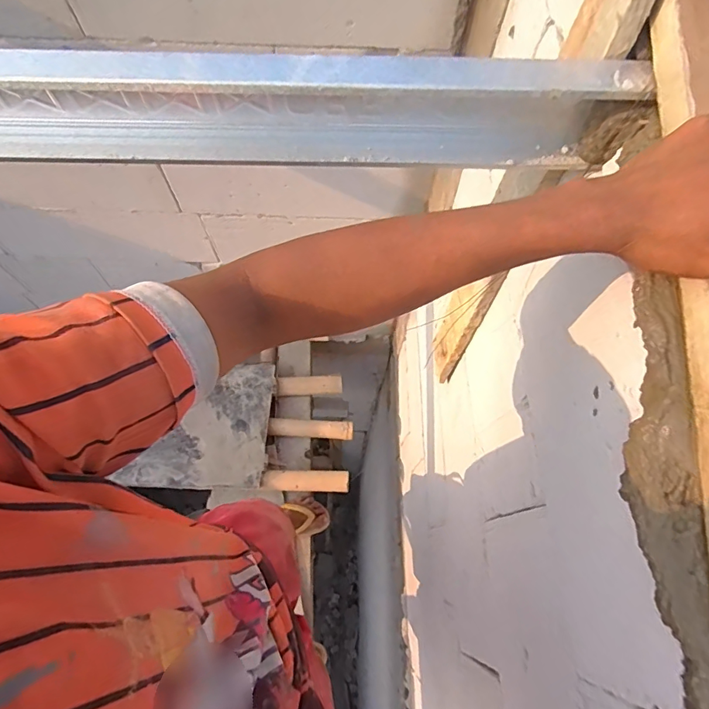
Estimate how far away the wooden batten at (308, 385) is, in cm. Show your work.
Endpoints: (275, 388), (342, 385)
Actual size ≈ 22.0 cm
Apparent size = √((342 − 275)² + (388 − 385)²) = 67 px
Focal length ≈ 450 px
Depth = focal length × actual size / apparent size = 450 × 22.0 / 67 = 147.8 cm
